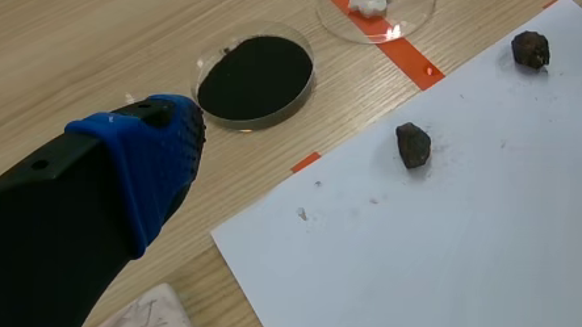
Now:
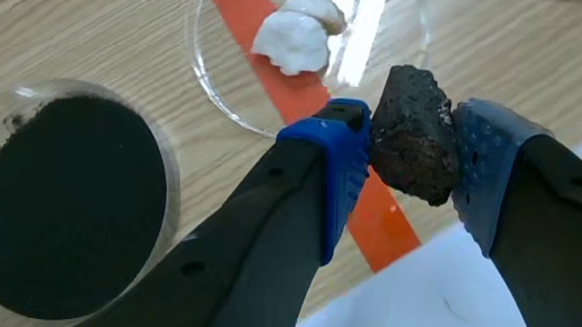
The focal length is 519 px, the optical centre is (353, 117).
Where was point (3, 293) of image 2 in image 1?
[227, 117]
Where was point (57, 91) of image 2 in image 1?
[247, 36]
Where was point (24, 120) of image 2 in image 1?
[230, 49]
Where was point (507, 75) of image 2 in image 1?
[477, 6]
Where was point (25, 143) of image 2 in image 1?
[231, 58]
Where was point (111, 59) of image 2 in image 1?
[274, 22]
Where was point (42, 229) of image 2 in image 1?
[246, 89]
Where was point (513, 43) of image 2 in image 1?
out of view
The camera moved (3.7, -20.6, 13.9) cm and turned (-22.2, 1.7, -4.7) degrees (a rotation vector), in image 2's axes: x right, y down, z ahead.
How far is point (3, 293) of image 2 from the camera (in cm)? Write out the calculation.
Same point in image 1: (227, 117)
Lens distortion: small
Without the rotation = (227, 117) rotated by (22.2, -1.7, 4.7) degrees = (208, -108)
Disparity in y = -108 - 293 = -401 px
Pixels from centre = -108 - 117 = -225 px
Depth = (focal length · move down - pixels from centre · move ahead) / disparity = (519 · (-20.6) - (-225) · 13.9) / (-401) = (-10691.4 - (-3127.5)) / (-401) = -7563.9 / (-401) = 18.9 cm
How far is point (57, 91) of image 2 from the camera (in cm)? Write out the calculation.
Same point in image 1: (247, 36)
Lens distortion: small
Without the rotation = (247, 36) rotated by (22.2, -1.7, 4.7) degrees = (230, -208)
Disparity in y = -208 - 91 = -299 px
Pixels from centre = -208 - 117 = -325 px
Depth = (focal length · move down - pixels from centre · move ahead) / disparity = (519 · (-20.6) - (-325) · 13.9) / (-299) = (-10691.4 - (-4517.5)) / (-299) = -6173.9 / (-299) = 20.6 cm
